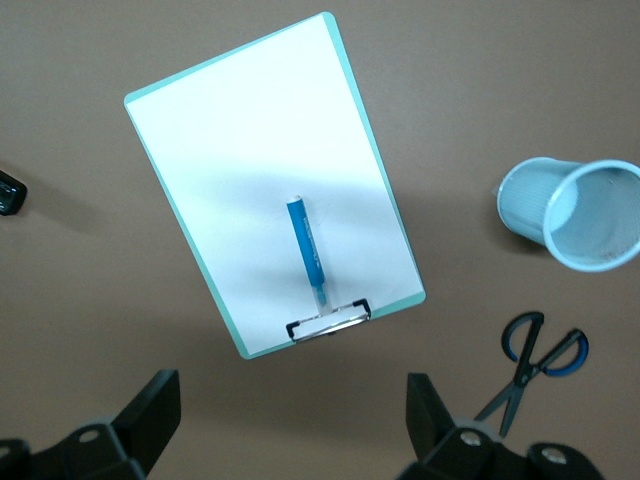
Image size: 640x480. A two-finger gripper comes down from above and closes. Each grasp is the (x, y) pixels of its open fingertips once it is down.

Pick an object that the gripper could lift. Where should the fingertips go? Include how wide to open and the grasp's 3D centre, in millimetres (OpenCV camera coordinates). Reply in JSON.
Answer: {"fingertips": [[297, 274], [332, 261]], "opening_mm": 40, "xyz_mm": [-8, 28, 418]}

